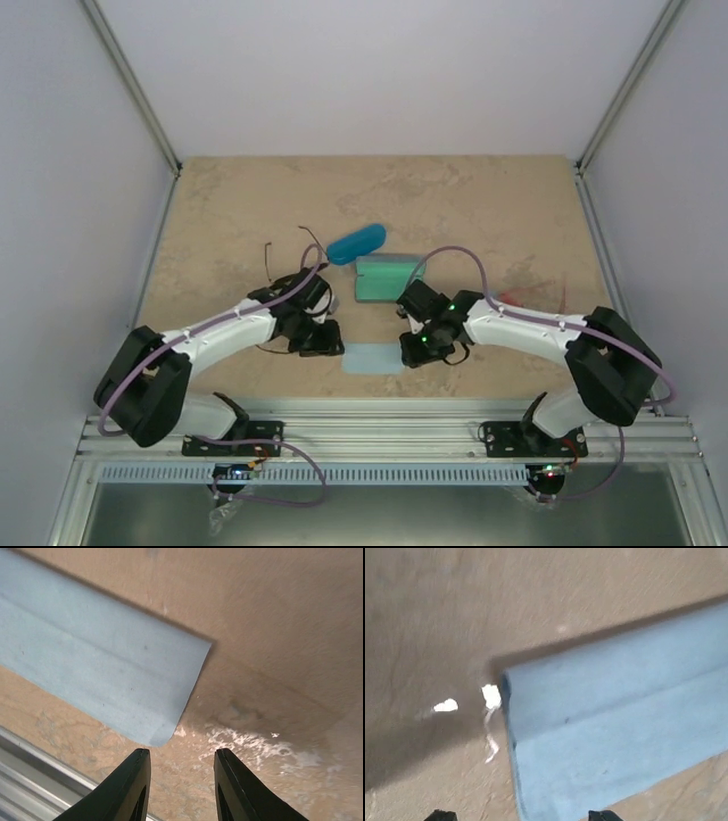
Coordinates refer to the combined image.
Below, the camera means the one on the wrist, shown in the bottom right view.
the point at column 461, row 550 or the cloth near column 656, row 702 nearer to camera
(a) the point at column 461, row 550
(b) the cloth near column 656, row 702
(a) the point at column 461, row 550
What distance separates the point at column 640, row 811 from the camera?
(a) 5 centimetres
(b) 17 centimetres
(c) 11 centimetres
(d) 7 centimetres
(b) 17 centimetres
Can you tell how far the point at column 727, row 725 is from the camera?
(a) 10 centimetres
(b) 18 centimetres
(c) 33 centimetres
(b) 18 centimetres
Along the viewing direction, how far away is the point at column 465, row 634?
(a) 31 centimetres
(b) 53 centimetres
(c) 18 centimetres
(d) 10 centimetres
(d) 10 centimetres
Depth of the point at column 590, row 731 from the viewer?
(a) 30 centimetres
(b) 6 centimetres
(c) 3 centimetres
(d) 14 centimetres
(d) 14 centimetres
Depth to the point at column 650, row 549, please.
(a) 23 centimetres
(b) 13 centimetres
(b) 13 centimetres
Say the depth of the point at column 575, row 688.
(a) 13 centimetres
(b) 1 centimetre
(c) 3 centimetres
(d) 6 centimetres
(a) 13 centimetres
